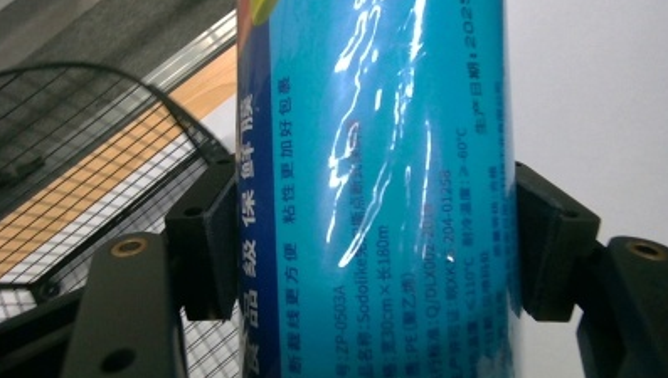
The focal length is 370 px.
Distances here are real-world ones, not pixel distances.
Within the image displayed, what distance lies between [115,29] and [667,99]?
1.433 m

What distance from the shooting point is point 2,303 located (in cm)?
30.6

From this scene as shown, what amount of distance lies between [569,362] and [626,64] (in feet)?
0.794

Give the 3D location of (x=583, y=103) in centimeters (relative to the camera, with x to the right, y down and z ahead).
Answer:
(20.3, -7.0, 29.1)

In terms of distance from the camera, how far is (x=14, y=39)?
1251 mm

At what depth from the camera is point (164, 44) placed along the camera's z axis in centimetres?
117.0

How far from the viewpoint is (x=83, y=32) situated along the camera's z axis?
122.5 centimetres

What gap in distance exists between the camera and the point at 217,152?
0.315 metres

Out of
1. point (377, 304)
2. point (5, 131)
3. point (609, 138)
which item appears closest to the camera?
point (377, 304)

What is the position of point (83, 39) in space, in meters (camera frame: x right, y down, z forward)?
(-0.832, -0.498, 1.218)

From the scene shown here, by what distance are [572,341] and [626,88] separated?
8.12 inches

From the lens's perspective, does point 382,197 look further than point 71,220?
No

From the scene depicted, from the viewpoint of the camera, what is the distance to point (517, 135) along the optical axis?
0.291 m

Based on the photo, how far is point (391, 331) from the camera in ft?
0.213

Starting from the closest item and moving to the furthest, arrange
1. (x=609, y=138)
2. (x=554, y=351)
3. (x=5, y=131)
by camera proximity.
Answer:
(x=554, y=351) → (x=609, y=138) → (x=5, y=131)

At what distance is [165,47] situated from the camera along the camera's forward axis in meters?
1.165

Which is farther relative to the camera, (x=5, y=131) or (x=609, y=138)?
(x=5, y=131)

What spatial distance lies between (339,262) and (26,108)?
4.873 feet

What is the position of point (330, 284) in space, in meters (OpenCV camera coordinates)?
(-0.001, 0.017, 0.065)

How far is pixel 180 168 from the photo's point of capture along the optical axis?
0.315 metres

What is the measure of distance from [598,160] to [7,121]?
151.1 centimetres

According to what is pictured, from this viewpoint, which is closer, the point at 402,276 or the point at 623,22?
the point at 402,276

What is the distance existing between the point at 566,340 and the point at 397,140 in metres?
0.263
